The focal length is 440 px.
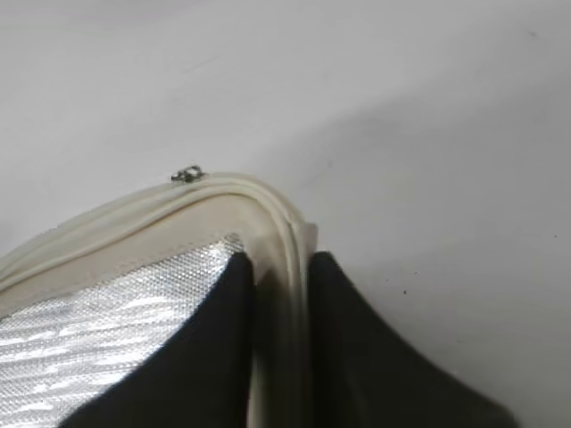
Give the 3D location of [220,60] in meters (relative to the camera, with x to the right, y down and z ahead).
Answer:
(-0.052, -0.108, 0.343)

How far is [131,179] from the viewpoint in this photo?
0.330m

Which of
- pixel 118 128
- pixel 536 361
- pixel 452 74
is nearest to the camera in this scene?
pixel 536 361

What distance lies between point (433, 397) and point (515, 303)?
0.555 feet

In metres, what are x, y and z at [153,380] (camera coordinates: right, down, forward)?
(-0.020, 0.027, 0.066)

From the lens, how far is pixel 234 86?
327 millimetres

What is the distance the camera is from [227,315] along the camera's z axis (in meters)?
0.086

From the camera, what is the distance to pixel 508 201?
0.731 ft

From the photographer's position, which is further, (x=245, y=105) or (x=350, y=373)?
(x=245, y=105)

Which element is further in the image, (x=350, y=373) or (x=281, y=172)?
(x=281, y=172)

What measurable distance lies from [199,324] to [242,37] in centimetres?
29.9

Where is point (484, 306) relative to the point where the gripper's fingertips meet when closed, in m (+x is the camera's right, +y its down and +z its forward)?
(0.094, 0.026, 0.088)

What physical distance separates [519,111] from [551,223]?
0.064 meters

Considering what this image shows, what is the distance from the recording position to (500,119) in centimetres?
24.0

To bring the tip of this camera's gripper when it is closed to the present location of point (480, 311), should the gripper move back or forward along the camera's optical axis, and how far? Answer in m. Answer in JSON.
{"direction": "forward", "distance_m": 0.087}

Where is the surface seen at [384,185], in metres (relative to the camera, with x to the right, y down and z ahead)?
(0.055, -0.007, 0.251)

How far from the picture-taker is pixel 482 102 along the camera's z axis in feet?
0.812

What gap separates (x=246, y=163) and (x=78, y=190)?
148mm

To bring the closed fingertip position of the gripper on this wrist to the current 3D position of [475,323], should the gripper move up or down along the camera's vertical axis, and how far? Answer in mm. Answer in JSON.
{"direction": "down", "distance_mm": 34}

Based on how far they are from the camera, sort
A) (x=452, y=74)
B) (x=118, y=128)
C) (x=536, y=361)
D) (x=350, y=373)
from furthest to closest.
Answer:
(x=118, y=128), (x=452, y=74), (x=536, y=361), (x=350, y=373)

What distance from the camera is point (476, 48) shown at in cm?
26.1

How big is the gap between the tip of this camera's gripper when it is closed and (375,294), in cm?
12.1

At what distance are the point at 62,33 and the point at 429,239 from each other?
41.6 cm

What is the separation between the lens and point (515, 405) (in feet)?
0.623

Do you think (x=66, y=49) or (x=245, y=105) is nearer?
(x=245, y=105)

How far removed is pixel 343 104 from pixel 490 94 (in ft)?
0.281

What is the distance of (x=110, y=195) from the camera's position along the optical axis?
0.333 metres
